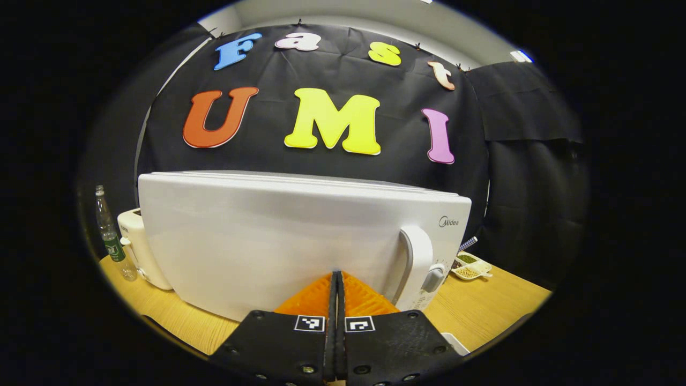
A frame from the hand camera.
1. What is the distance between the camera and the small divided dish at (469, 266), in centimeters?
33.3
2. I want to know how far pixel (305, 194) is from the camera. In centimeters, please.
11.5
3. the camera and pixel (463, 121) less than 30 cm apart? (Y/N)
N.
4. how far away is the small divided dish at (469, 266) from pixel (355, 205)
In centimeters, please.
45.7
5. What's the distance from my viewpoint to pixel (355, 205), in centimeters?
12.2
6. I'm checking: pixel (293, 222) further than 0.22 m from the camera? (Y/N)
N.
